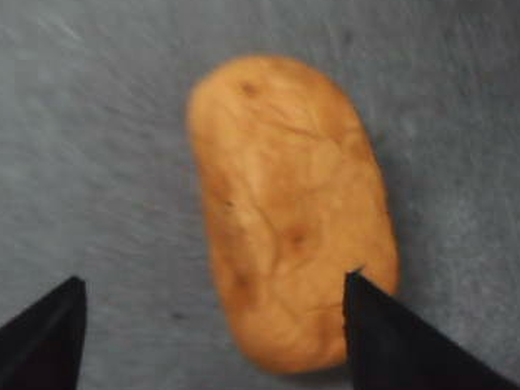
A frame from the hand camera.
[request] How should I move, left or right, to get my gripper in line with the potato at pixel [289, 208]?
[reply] right
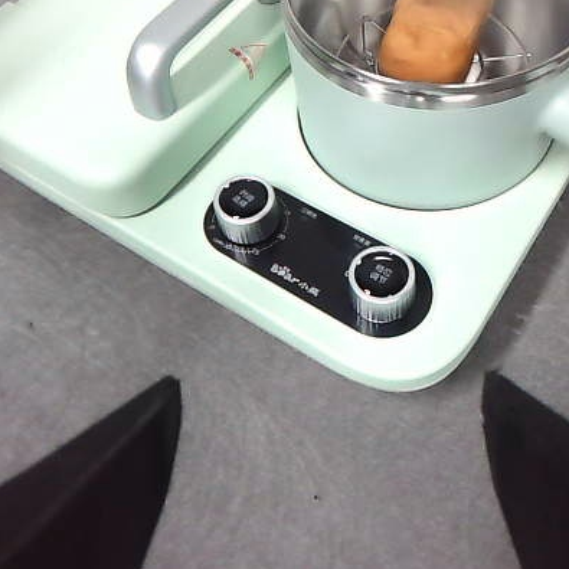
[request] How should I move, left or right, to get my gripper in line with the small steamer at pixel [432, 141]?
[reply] right
